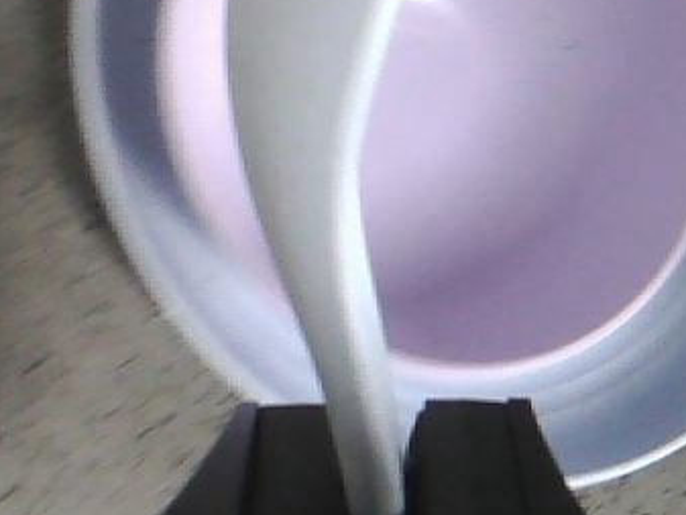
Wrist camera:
Query: How much farther into the scene does the point at (35,145) lie than the point at (288,25)? Roughly is fine.
Result: 154 millimeters
Query: So how far away from us is the point at (583,210) in this picture? Roughly is fine.
Result: 256 millimeters
Query: Report the depth value at the point at (601,255). Roughly is fine.
Result: 245 millimeters
Query: Which is closer to the camera if you compare the point at (570,391) and the point at (115,167)?
Result: The point at (115,167)
Query: Need depth of the point at (90,314) from the camera. Roughly is fine.
Result: 253 millimeters
Query: What's the straight distance from the point at (35,145) over to the point at (570,391)? Roughly is fine.
Result: 157 millimeters
